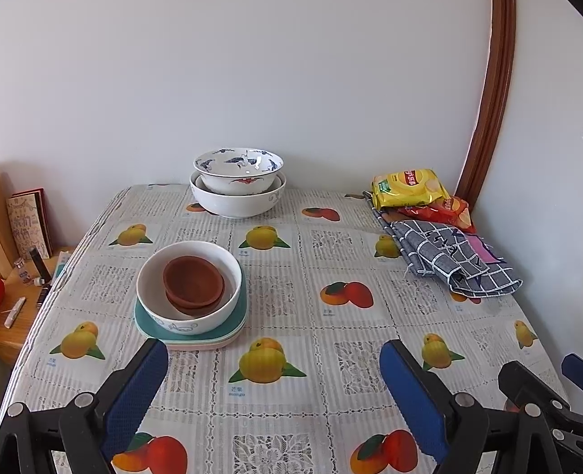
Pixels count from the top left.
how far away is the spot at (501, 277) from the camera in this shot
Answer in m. 0.448 metres.
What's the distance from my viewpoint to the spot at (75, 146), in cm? I'd say 54.0 centimetres.
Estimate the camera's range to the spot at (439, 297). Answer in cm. I'd estimate 42.7 centimetres.
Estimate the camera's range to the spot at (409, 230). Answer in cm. Estimated at 50.2 centimetres.
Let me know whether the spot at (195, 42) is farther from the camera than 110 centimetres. Nope.
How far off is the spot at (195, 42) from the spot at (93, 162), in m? The distance is about 0.398 metres.
